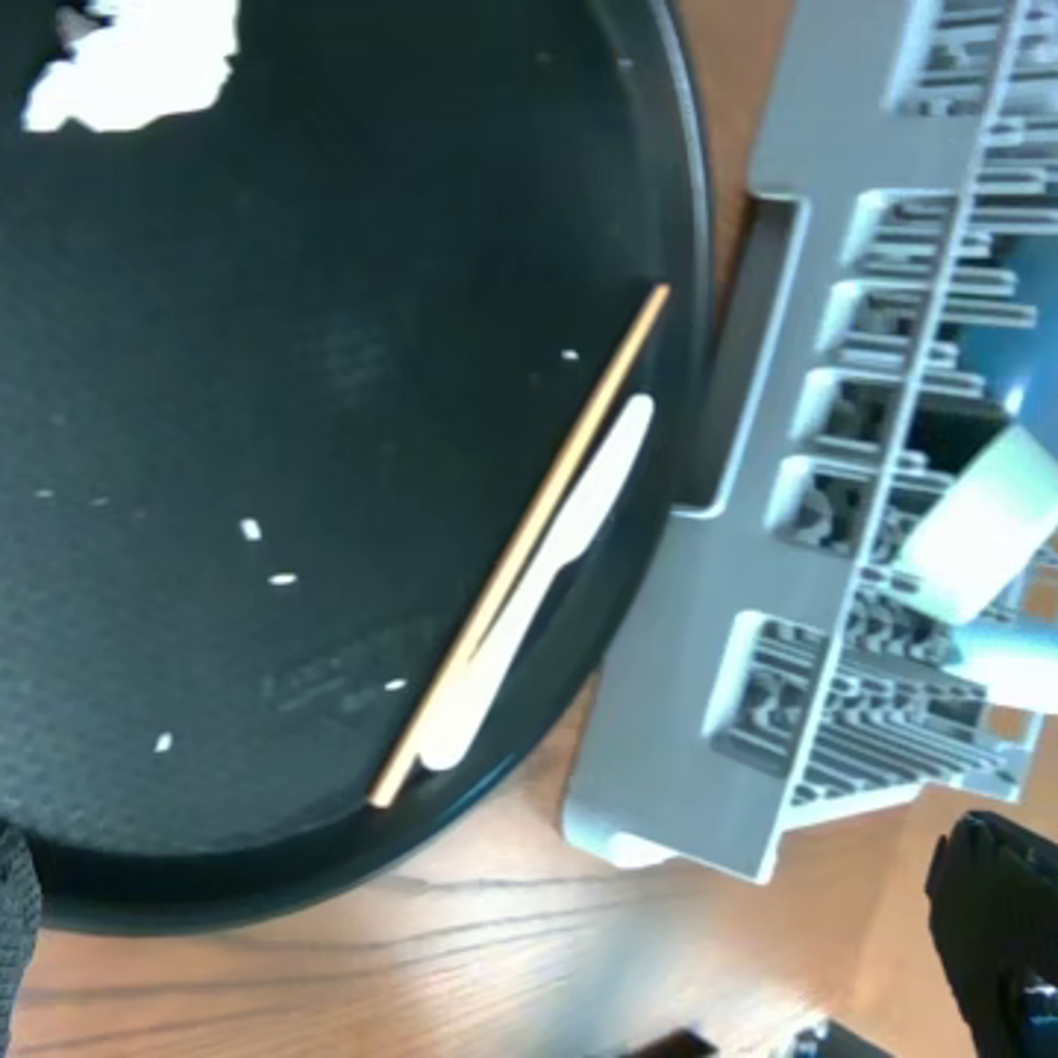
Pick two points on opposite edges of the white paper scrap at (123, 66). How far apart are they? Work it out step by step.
Actual size ≈ 4.0 cm
Edges: (45, 66), (230, 66)
Apparent size = 230 − 45 = 185 px
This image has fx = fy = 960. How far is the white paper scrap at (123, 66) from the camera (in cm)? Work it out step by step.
Distance from the camera = focal length × actual size ÷ apparent size = 960 × 4.0 ÷ 185 = 20.8 cm
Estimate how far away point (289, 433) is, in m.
0.287
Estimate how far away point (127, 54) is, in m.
0.215
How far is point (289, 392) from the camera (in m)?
0.284
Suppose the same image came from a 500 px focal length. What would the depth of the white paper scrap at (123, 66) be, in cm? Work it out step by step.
Distance from the camera = focal length × actual size ÷ apparent size = 500 × 4.0 ÷ 185 = 10.8 cm
